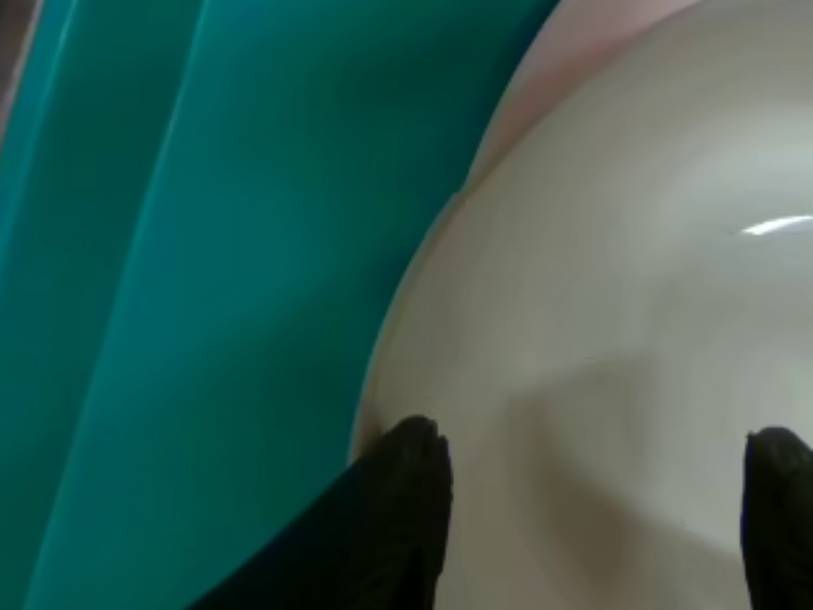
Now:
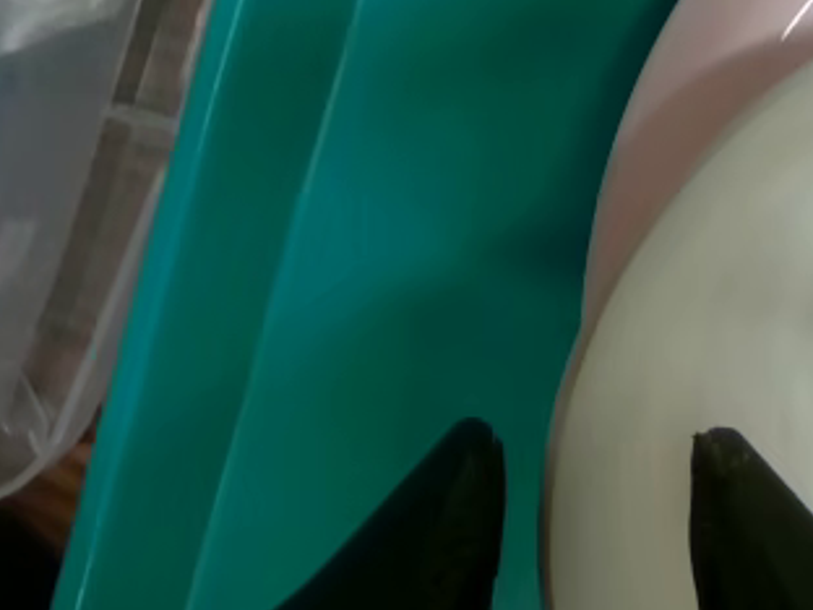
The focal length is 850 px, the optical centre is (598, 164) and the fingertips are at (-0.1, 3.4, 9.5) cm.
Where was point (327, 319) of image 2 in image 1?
[161, 367]
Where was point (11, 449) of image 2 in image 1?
out of view
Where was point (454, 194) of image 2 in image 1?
[298, 235]
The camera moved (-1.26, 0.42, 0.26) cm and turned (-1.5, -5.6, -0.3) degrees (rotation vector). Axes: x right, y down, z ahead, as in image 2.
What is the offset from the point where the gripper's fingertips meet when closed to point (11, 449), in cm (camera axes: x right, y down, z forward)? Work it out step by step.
In image 1: out of view, so can't triangulate
Estimated depth ≈ 14.2 cm
Right of the camera = (x - centre x) × depth / focal length = (11 - 598) × 14.2 / 850 = -9.8 cm
Down from the camera = (y - centre y) × depth / focal length = (449 - 164) × 14.2 / 850 = 4.8 cm
Offset = (right, down, depth) - fingertips = (-9.8, 4.8, 14.2) - (-0.1, 3.4, 9.5) = (-9.7, 1.4, 4.7) cm
Would closing now pinch that exact spot? no
